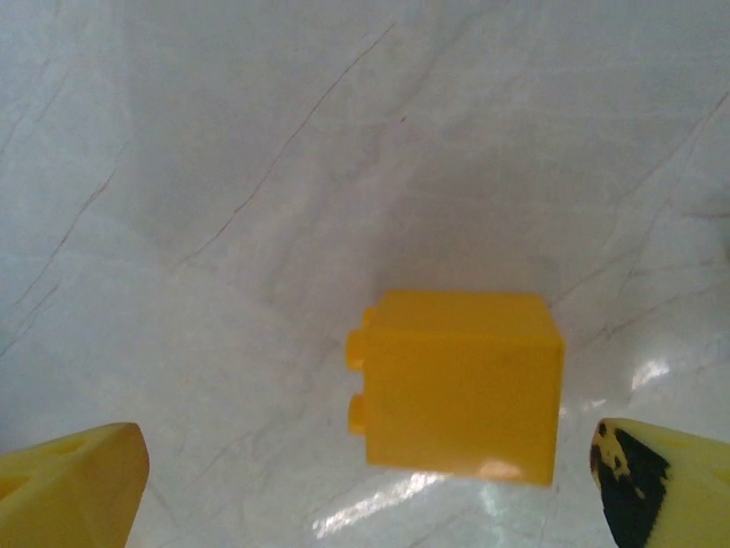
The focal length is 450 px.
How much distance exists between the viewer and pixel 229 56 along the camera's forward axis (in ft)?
0.374

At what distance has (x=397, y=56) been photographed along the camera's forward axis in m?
0.105

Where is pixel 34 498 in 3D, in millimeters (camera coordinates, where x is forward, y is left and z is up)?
(64, 47, -32)

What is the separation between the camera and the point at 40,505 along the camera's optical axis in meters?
0.065

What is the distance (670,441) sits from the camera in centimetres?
7.8

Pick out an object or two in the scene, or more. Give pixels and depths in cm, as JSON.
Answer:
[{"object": "lone yellow brick", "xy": [462, 385], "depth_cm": 8.8}]

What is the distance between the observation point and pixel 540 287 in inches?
4.37

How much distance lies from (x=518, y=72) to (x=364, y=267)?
5.9cm

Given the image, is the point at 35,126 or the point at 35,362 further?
the point at 35,362

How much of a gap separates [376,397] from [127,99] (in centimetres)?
10.5

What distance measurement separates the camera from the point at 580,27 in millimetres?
96

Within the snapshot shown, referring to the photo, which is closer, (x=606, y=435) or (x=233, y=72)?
(x=606, y=435)

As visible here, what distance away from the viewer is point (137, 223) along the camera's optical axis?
0.132m

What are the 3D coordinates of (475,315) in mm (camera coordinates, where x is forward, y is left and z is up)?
(97, -25, -9)

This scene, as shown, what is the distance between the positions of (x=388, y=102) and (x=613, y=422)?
8.5 centimetres

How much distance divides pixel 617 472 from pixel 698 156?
2.72 inches

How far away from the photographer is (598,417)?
0.116 m
